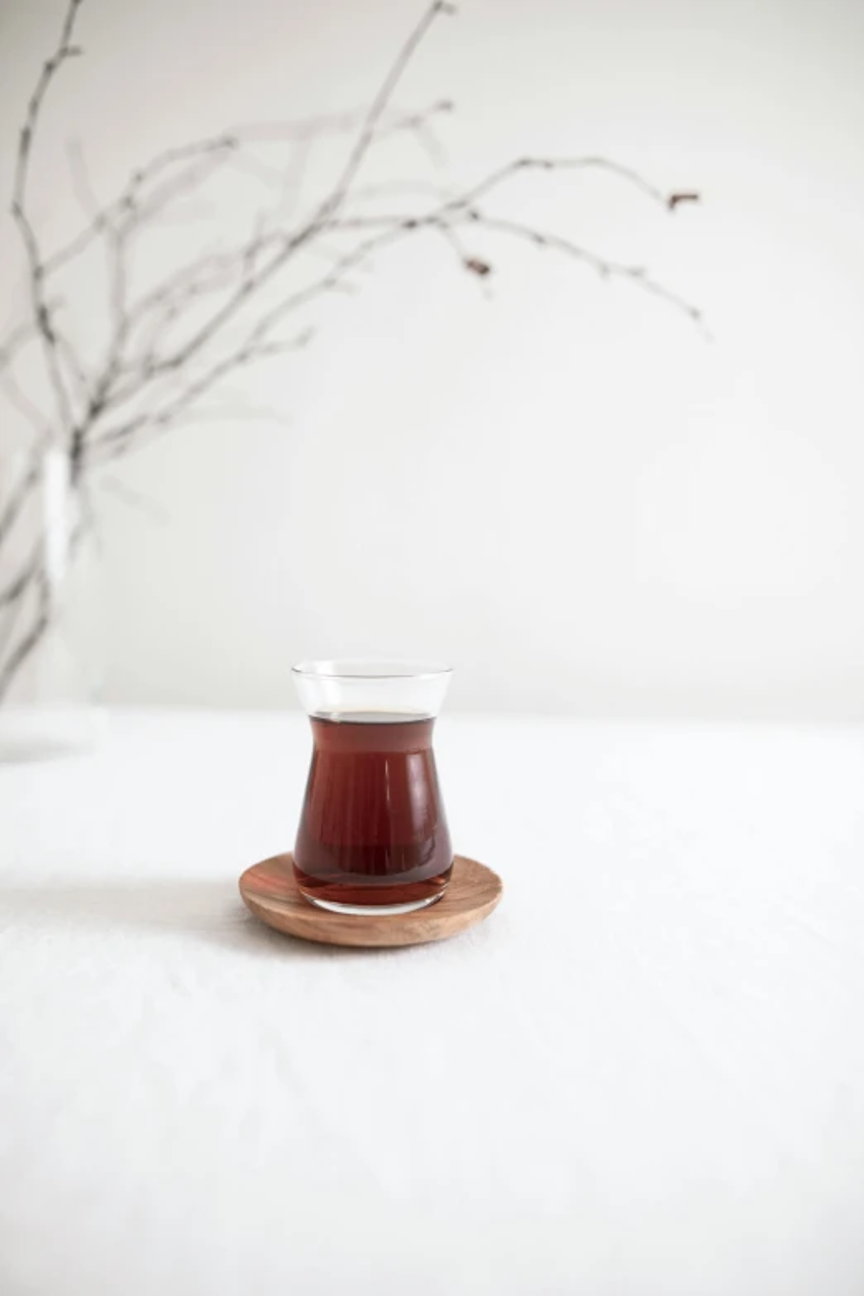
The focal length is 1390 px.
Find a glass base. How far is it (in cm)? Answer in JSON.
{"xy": [371, 907], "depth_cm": 48.0}
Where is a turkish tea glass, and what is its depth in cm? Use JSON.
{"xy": [373, 787], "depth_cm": 48.8}
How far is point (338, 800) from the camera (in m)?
0.489
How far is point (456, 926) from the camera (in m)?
0.475
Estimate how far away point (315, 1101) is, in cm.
38.5
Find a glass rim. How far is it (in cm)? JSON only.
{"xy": [371, 669], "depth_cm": 53.6}
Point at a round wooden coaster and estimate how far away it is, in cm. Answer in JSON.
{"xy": [369, 931], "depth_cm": 46.4}
